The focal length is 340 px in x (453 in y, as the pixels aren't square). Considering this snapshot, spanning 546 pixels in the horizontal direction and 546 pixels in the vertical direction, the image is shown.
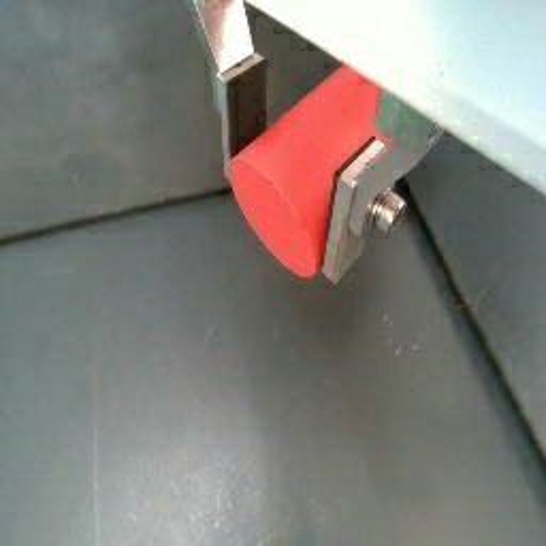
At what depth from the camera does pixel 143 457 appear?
19.3 cm

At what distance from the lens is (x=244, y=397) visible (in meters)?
0.209

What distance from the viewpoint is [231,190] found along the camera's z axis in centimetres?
28.0

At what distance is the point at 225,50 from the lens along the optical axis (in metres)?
0.131

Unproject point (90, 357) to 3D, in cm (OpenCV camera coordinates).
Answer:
(-11.6, 4.0, 21.8)

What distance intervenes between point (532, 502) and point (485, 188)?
150 millimetres

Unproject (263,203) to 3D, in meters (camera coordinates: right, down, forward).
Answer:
(-0.001, -0.023, 0.143)

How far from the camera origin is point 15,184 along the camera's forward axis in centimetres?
24.2

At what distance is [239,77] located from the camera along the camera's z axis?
136 millimetres

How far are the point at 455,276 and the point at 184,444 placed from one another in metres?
0.203

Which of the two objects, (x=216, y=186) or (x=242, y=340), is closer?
(x=242, y=340)

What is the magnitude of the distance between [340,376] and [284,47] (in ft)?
0.621

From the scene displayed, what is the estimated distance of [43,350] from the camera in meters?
0.219

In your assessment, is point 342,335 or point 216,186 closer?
point 342,335

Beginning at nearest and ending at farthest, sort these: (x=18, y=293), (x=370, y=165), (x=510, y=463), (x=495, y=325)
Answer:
(x=370, y=165), (x=510, y=463), (x=495, y=325), (x=18, y=293)

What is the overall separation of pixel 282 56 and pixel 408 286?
16.3 cm

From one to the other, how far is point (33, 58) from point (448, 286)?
1.048 ft

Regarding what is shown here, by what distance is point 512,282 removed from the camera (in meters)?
0.214

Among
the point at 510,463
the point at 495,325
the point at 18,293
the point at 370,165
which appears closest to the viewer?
the point at 370,165

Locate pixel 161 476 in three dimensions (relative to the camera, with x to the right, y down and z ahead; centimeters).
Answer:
(-6.0, 8.6, 18.9)

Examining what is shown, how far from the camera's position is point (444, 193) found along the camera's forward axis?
255 mm

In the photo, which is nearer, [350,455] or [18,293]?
[350,455]

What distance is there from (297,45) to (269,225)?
16.4cm
